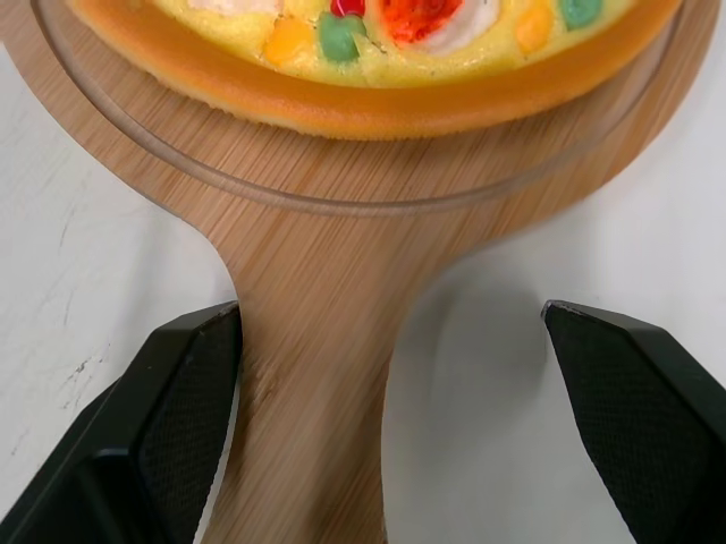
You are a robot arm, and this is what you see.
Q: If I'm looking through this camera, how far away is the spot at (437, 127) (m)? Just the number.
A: 0.087
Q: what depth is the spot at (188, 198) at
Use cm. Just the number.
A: 9.7
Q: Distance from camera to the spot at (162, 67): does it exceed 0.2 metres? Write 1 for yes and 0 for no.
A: 0
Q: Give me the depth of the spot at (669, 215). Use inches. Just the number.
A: 4.3
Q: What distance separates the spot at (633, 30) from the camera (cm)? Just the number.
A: 9.5
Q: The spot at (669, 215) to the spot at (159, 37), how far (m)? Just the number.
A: 0.120
